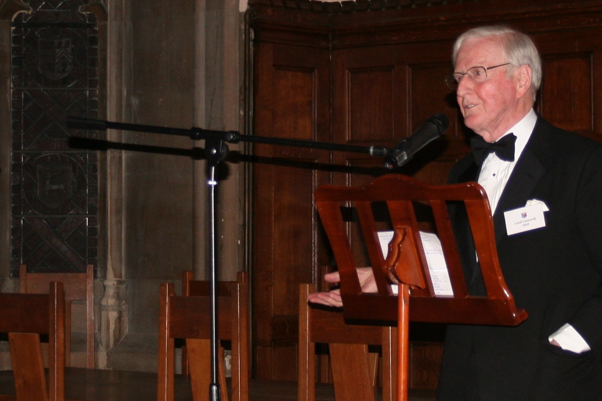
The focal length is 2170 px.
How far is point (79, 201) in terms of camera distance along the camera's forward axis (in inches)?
479

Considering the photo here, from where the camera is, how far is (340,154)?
1209cm

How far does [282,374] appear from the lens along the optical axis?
38.5 feet

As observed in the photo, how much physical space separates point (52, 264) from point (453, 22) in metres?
2.63

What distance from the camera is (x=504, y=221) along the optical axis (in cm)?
479

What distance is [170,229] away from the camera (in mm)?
11745

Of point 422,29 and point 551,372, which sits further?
point 422,29

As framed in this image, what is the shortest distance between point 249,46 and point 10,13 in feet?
4.79

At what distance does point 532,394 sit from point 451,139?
7061 millimetres

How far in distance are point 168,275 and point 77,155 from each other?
0.95m

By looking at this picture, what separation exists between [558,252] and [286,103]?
7263mm

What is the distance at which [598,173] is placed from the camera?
15.4ft

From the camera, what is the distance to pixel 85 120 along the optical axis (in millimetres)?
5641

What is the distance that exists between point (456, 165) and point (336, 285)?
14.7ft

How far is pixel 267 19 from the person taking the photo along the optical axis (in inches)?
461

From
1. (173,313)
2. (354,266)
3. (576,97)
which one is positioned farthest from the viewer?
(576,97)

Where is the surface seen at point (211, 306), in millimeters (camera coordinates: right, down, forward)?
(-227, 269, 5516)

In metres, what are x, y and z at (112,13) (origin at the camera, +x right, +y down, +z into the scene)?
(-1.06, -1.05, 12.17)

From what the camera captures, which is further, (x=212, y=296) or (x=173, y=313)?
(x=173, y=313)

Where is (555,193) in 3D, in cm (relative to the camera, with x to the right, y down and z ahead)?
(56, -1, 474)

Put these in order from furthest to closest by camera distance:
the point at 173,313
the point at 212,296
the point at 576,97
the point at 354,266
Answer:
the point at 576,97, the point at 173,313, the point at 212,296, the point at 354,266

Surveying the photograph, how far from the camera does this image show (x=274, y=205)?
38.6 feet

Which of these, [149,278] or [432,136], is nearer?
[432,136]
